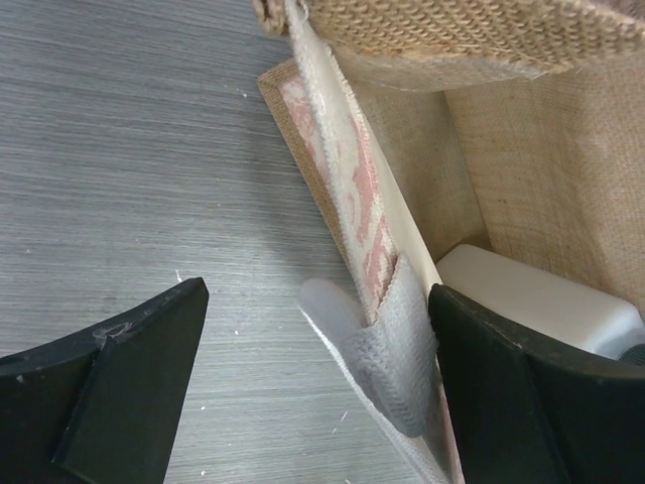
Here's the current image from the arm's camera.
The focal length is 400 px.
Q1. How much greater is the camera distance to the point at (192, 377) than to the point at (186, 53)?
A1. 5.5 cm, approximately.

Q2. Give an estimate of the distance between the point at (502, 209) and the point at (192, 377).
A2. I get 28.1 cm.

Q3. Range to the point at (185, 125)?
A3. That's 28.0 cm.

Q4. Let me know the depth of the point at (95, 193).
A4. 27.4 cm from the camera.

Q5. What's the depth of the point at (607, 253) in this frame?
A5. About 21.7 cm.

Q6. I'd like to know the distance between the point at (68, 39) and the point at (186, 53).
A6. 7.2 cm or so.

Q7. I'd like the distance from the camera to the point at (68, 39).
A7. Close to 24.9 cm.

